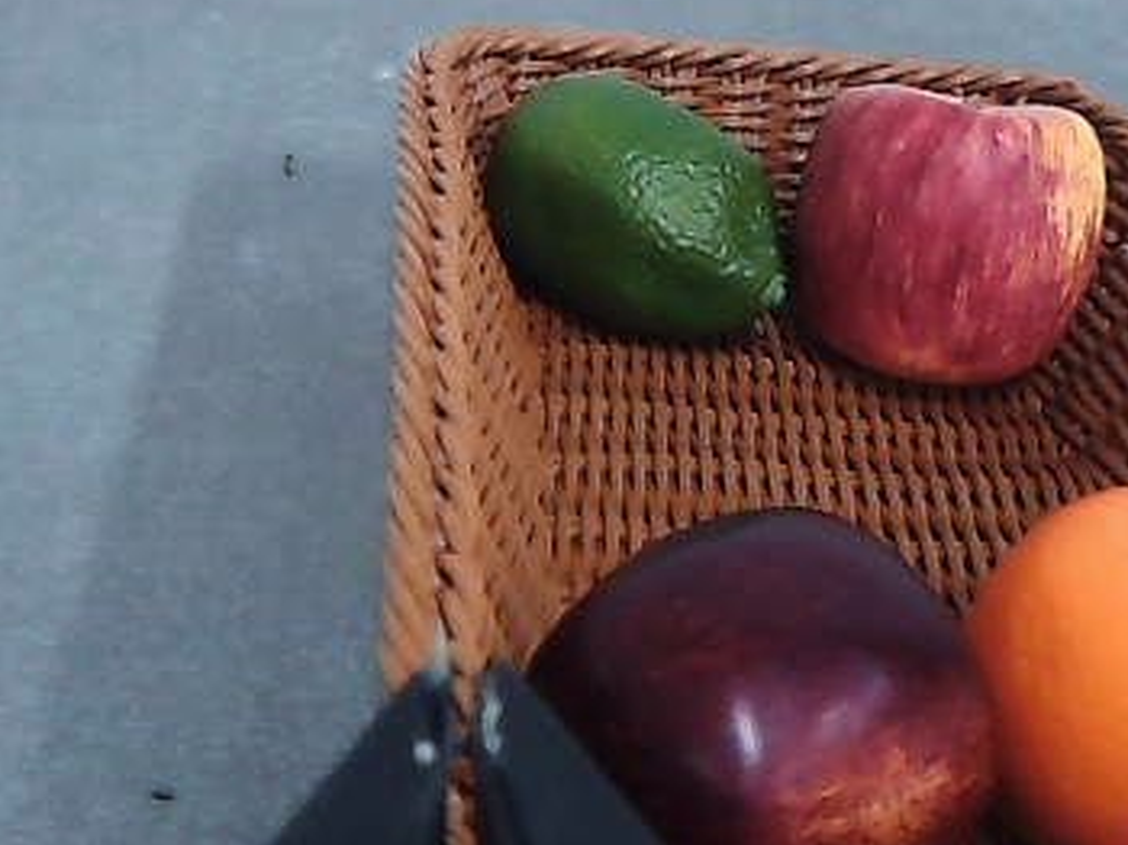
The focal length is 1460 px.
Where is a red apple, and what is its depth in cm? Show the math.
Position in the image: (945, 214)
Edge pixels: (794, 216), (1094, 258)
Apparent size = √((1094 − 794)² + (258 − 216)²) = 303 px
Real size ≈ 6.8 cm
Depth = focal length × real size ÷ apparent size = 1460 × 6.8 ÷ 303 = 32.8 cm
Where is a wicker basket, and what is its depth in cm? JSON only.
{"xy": [552, 443], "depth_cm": 33.2}
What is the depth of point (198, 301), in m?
0.393
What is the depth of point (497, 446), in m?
0.276
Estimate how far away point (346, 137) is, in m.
0.487
